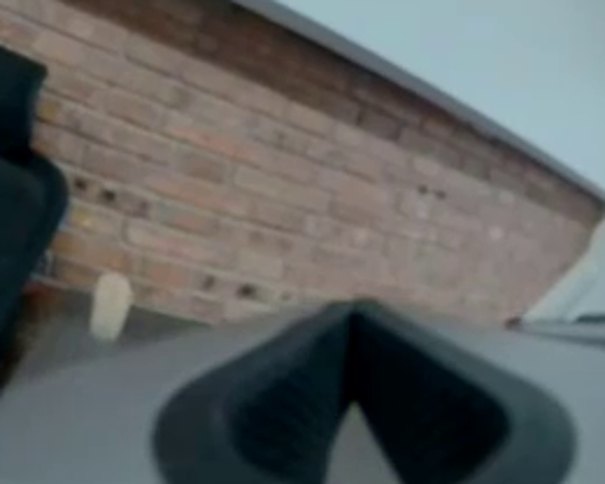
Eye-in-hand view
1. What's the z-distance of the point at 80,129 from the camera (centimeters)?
60.3
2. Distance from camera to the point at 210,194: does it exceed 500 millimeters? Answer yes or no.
yes
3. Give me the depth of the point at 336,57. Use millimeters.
714
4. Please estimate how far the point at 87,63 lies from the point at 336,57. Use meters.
0.527
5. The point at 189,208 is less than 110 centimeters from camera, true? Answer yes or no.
yes
